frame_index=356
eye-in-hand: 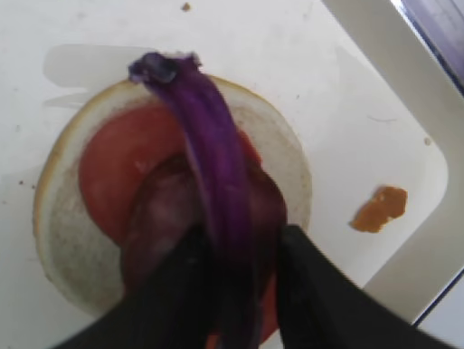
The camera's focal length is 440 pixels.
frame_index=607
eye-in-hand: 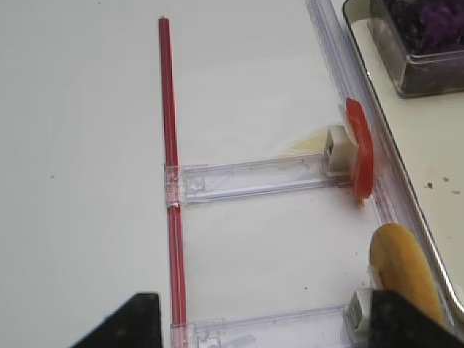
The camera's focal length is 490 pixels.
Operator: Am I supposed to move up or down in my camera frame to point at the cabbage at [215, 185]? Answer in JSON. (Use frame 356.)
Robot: {"value": "up"}
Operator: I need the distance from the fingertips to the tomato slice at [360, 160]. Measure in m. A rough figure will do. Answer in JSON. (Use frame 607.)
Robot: {"value_m": 0.26}
